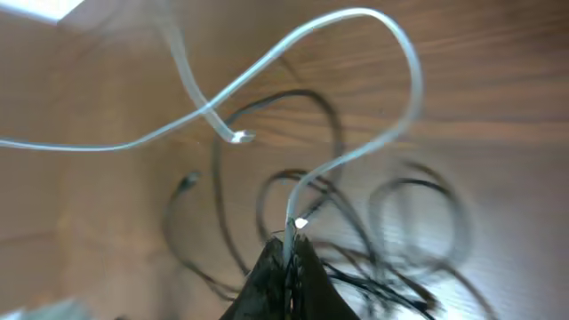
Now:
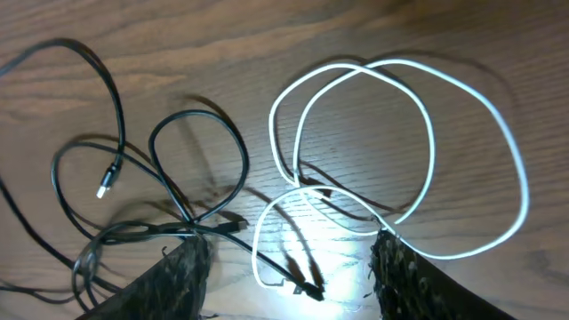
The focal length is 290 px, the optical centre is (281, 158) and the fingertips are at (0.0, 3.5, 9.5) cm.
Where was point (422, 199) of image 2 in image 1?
out of view
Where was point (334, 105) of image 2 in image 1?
out of view
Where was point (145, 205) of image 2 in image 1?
[332, 248]
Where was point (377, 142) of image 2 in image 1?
out of view
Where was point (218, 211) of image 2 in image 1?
[408, 281]
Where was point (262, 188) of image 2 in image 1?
[472, 276]
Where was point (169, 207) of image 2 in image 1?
[354, 258]
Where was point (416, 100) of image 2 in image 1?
out of view
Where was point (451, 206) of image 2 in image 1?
out of view
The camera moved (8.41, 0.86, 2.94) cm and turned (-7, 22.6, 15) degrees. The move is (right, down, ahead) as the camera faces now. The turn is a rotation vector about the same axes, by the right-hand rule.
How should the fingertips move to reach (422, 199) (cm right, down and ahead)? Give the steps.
In image 1: out of view, so can't triangulate
Estimated depth ≈ 22.0 cm
Right of the camera = (x - centre x) * depth / focal length = (422 - 281) * 22.0 / 290 = 10.7 cm
Down from the camera = (y - centre y) * depth / focal length = (199 - 158) * 22.0 / 290 = 3.1 cm
From the fingertips = (right, down, depth) - fingertips = (10.7, 3.1, 22.0) - (0.0, 3.5, 9.5) = (10.7, -0.4, 12.5) cm
Would the fingertips close on that exact spot? no
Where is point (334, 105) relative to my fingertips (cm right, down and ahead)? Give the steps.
In image 1: out of view, so can't triangulate
Estimated depth ≈ 21.8 cm
Right of the camera = (x - centre x) * depth / focal length = (334 - 281) * 21.8 / 290 = 4.0 cm
Down from the camera = (y - centre y) * depth / focal length = (105 - 158) * 21.8 / 290 = -4.0 cm
From the fingertips = (right, down, depth) - fingertips = (4.0, -4.0, 21.8) - (0.0, 3.5, 9.5) = (4.0, -7.5, 12.3) cm
Would the fingertips close on that exact spot? no
